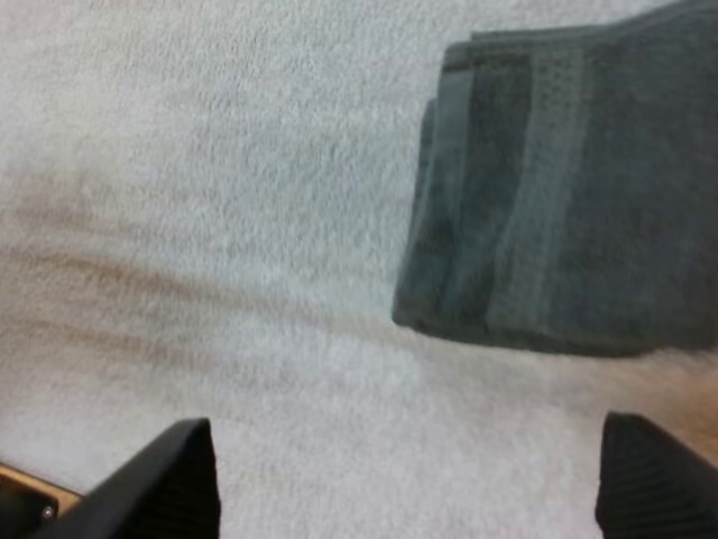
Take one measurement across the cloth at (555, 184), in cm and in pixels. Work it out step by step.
Physical span ≈ 13.8 cm
Endpoints: (555, 32), (555, 350)
Apparent span = 350 - 32 = 318 px
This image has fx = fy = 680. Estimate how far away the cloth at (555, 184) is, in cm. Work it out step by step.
Depth = focal length × physical span / apparent span = 680 × 13.8 / 318 = 29.5 cm
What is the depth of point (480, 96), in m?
0.309
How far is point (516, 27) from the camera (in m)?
0.318
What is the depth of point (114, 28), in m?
0.454
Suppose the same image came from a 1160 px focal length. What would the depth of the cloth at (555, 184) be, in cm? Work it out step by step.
Depth = focal length × physical span / apparent span = 1160 × 13.8 / 318 = 50.3 cm
